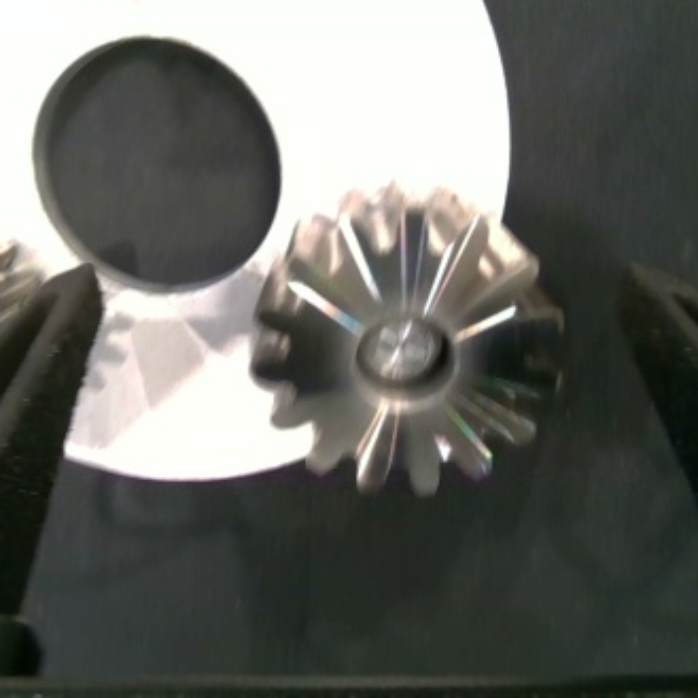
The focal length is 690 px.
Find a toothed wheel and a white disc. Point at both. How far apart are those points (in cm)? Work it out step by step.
Toothed wheel: pixel (410, 323), depth ≈ 10.0 cm
White disc: pixel (340, 18), depth ≈ 12.5 cm
Offset across the image ≈ 5.6 cm
Depth offset = 12.5 - 10.0 = 2.5 cm
Total distance = √(offset across the image² + depth offset²) = √(5.6² + 2.5²) = 6.1 cm
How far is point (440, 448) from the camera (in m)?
0.107
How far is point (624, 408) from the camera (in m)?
0.153
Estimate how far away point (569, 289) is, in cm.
14.5
